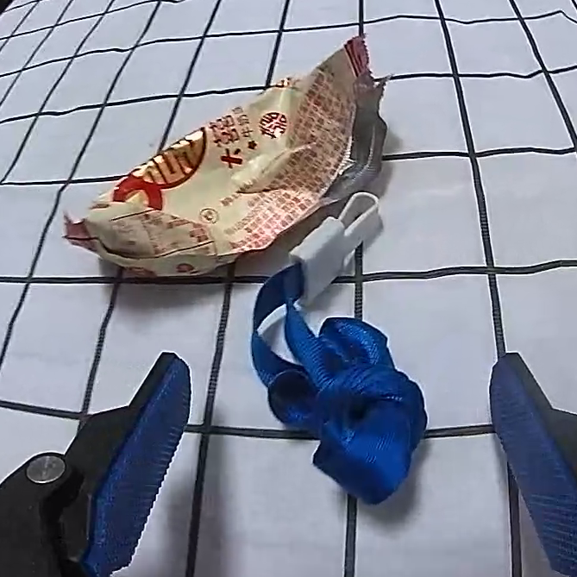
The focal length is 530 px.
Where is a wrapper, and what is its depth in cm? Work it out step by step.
Pixel: (303, 145)
Edge pixels: (108, 260), (380, 100)
Span in pixels = √((380 − 108)² + (260 − 100)²) = 316 px
Actual span ≈ 9.4 cm
Depth = focal length × actual span ÷ span in pixels = 530 × 9.4 ÷ 316 = 15.8 cm
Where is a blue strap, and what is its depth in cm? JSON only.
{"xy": [346, 393], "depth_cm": 10.7}
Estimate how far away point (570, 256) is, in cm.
14.8
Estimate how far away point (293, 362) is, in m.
0.126
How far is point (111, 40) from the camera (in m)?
0.255
